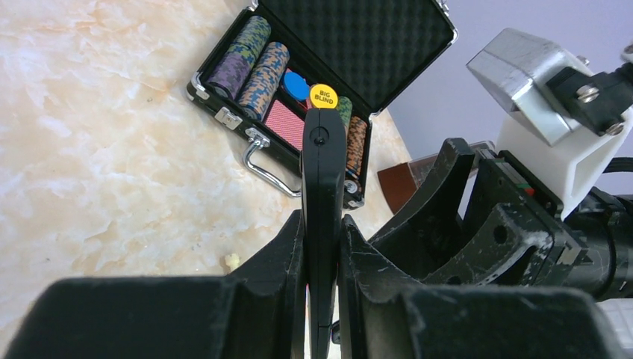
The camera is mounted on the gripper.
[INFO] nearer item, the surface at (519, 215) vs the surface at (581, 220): the surface at (519, 215)
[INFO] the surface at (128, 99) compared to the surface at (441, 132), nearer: the surface at (128, 99)
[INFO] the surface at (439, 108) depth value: 30.4 inches
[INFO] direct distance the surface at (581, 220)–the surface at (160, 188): 13.6 inches
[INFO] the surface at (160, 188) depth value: 13.2 inches
